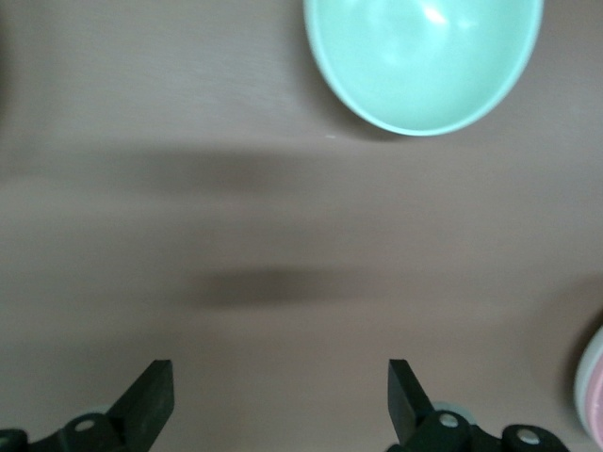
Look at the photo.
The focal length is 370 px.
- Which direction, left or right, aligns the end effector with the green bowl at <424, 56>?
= right
